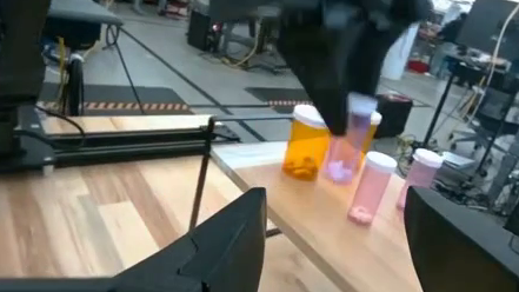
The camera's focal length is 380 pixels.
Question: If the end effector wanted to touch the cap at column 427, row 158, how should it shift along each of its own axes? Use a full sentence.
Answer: Measured from the fingertips in the end effector's frame, the cap at column 427, row 158 lies 10.8 centimetres right, 8.8 centimetres down and 23.4 centimetres forward.

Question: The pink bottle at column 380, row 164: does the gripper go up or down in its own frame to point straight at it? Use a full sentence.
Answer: To aim directly at the pink bottle at column 380, row 164, the end effector must shift, in its own frame, down.

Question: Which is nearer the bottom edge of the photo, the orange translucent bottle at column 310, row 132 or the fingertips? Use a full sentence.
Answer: The fingertips are nearer the bottom of the photo than the orange translucent bottle at column 310, row 132.

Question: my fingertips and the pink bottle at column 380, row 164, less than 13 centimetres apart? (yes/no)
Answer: no

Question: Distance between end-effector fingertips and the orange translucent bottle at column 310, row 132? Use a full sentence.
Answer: Distance from the claw tips to the orange translucent bottle at column 310, row 132 is estimated at 25.7 centimetres.

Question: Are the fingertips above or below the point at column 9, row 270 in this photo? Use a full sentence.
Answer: The fingertips appear above the point at column 9, row 270 in the photo.

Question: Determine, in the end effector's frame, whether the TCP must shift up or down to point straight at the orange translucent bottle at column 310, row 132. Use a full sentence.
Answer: In gripper coordinates, the vertical direction toward the orange translucent bottle at column 310, row 132 is down.

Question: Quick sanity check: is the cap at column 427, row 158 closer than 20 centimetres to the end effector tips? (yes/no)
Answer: no

